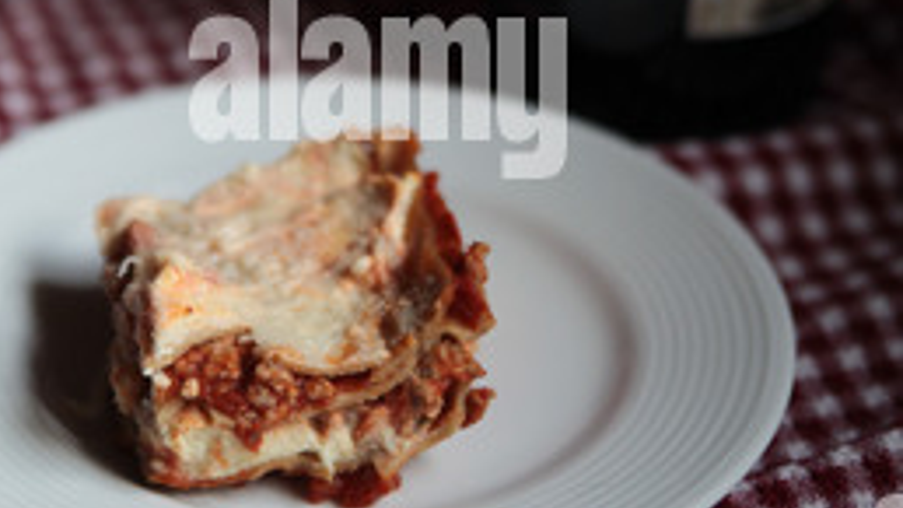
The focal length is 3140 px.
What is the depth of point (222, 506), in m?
0.73
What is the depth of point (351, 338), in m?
0.73
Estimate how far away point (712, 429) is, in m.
0.75
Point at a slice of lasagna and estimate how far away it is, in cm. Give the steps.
Location: (295, 320)
Edge pixels: (113, 362), (484, 278)
Size in the image = sqrt((484 - 113)**2 + (362 - 278)**2) = 380 px
True size ~ 8.9 cm
Distance from the camera = focal length * true size / size in the image = 3140 * 8.9 / 380 = 73.5 cm
